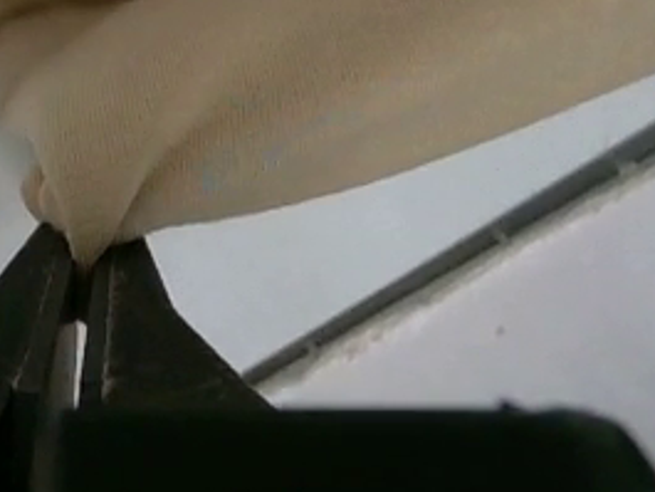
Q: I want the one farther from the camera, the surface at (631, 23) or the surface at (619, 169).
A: surface at (619, 169)
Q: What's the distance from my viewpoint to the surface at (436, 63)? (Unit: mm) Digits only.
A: 140
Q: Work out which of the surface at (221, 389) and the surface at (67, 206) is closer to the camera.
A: surface at (221, 389)
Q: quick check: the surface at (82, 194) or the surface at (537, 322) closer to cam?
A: surface at (82, 194)
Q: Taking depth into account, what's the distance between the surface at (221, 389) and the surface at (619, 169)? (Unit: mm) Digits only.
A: 377
